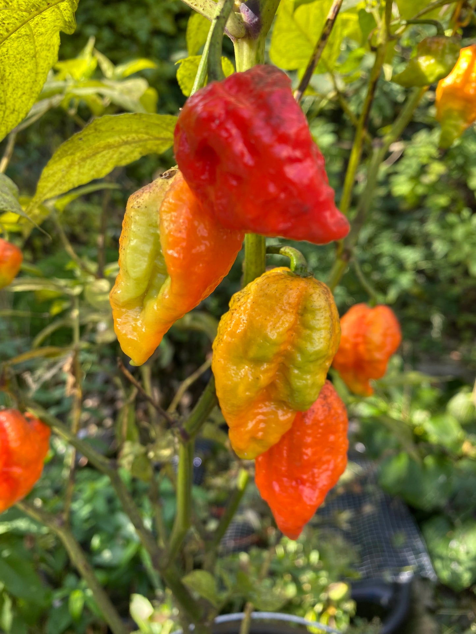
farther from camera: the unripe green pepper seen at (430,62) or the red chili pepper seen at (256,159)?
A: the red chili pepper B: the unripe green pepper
B
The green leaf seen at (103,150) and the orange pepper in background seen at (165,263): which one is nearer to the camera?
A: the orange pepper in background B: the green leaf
A
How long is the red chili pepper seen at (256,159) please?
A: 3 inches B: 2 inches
B
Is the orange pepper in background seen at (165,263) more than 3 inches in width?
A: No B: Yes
A
